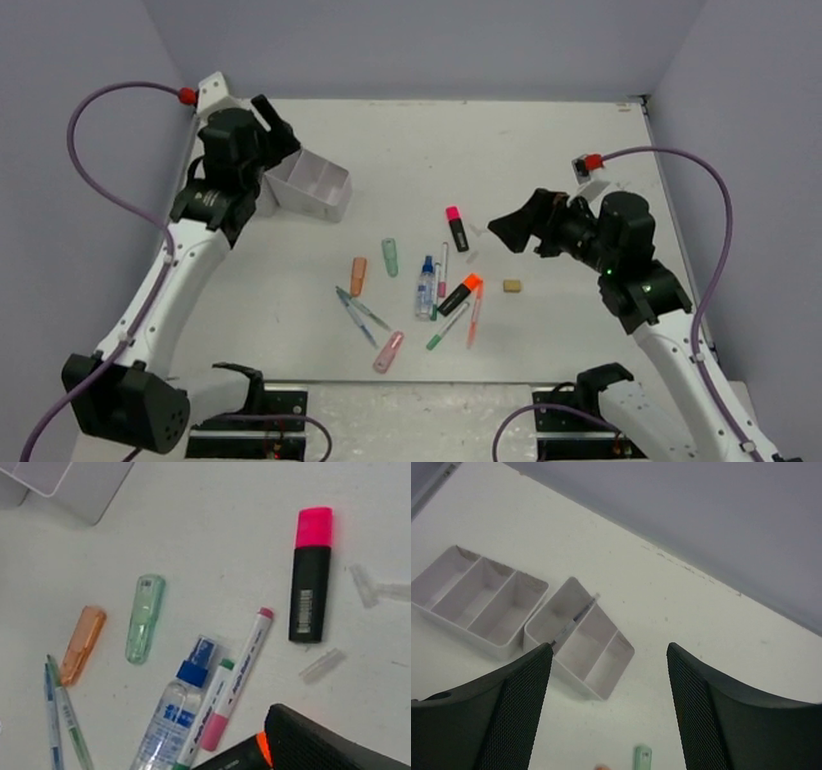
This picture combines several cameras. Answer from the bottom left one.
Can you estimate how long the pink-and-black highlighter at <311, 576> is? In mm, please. It's about 106 millimetres long.
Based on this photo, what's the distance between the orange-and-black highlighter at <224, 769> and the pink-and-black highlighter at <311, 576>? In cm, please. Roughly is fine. 16 centimetres
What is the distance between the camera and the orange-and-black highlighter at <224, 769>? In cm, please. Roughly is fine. 36 centimetres.
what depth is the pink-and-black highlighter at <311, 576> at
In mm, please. Around 357 millimetres.
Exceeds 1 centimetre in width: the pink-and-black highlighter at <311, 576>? yep
